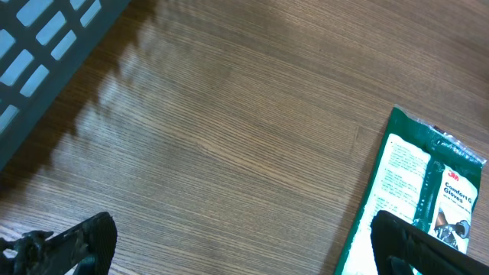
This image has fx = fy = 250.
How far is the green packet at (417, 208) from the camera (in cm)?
28.2
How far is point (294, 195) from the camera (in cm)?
25.8
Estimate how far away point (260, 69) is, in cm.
28.4
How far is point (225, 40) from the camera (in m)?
0.284
